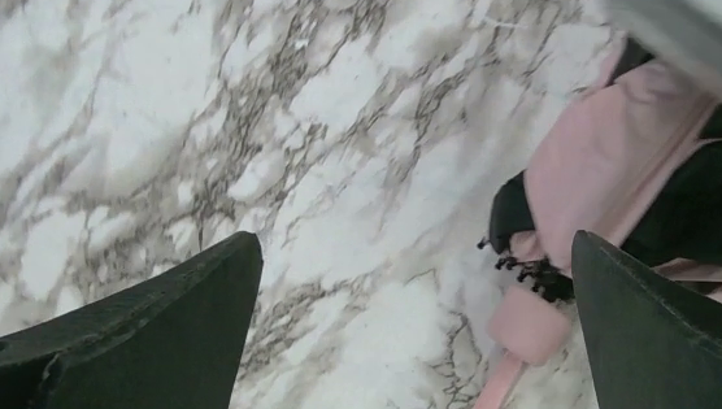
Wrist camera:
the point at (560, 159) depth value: 0.221 meters
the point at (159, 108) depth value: 0.371 meters
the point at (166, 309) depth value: 0.104 meters
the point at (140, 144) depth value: 0.370 meters
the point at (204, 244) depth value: 0.340 meters
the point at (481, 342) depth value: 0.274 meters
